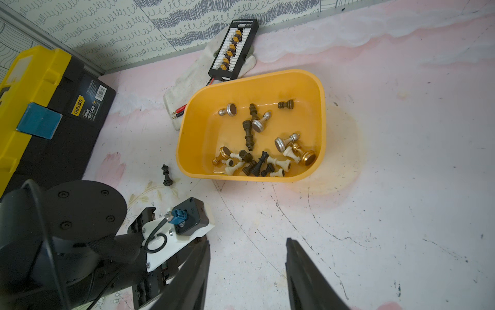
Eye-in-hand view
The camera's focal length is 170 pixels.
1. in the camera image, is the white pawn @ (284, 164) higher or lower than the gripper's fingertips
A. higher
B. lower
A.
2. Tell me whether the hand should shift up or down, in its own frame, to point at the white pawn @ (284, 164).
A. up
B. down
B.
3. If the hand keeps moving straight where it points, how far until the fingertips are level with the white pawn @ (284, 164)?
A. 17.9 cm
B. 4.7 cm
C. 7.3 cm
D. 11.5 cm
A.
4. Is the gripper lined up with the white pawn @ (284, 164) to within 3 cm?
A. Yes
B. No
B.
